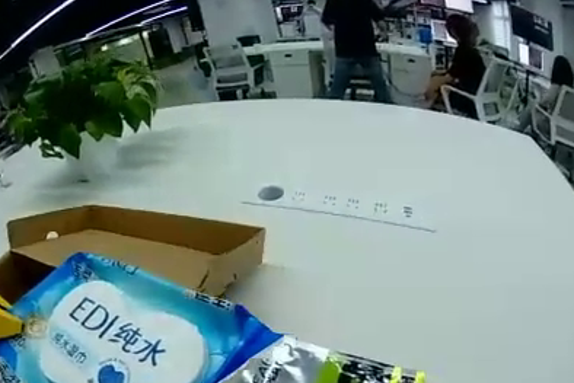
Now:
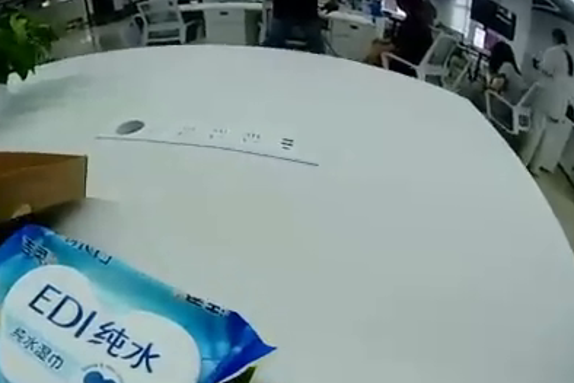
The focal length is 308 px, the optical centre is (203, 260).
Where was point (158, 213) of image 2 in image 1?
[327, 278]
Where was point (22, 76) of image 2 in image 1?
[134, 128]
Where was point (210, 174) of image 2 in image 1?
[358, 242]
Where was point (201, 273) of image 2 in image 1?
[373, 326]
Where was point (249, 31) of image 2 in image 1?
[314, 72]
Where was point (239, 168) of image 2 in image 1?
[378, 236]
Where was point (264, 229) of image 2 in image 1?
[409, 289]
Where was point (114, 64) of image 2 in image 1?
[215, 119]
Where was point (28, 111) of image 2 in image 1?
[144, 165]
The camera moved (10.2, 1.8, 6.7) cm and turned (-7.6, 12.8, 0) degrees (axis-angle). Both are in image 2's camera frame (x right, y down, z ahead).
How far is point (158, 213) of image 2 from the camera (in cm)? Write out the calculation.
Match in image 1: (327, 278)
Lens distortion: too large to triangulate
Estimated depth ≈ 26.9 cm
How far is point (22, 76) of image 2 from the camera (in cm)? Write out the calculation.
Match in image 1: (134, 128)
Lens distortion: too large to triangulate
Estimated depth ≈ 52.0 cm
